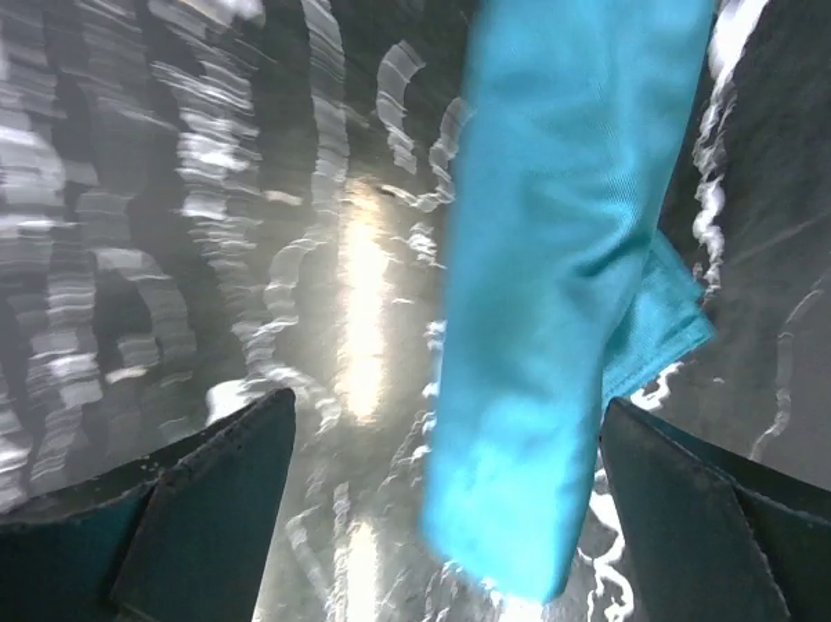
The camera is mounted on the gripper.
As far as I can tell, the cloth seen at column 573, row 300 is 7 inches from the camera.
